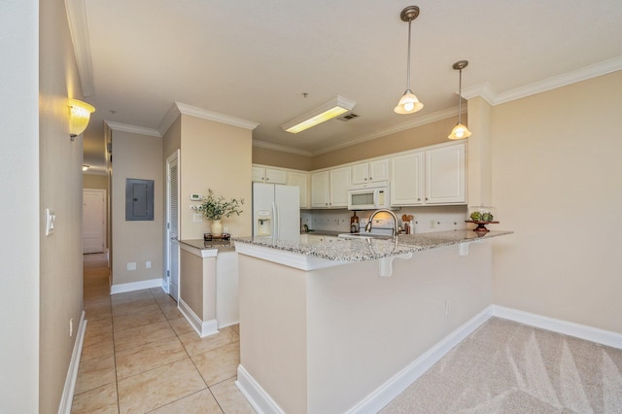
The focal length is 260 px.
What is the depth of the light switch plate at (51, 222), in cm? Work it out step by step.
Edge pixels: (49, 208), (49, 235)
True span ≈ 13.0 cm
Span in pixels = 235 − 208 = 27 px
Distance = focal length × true span ÷ span in pixels = 260 × 13.0 ÷ 27 = 125.2 cm
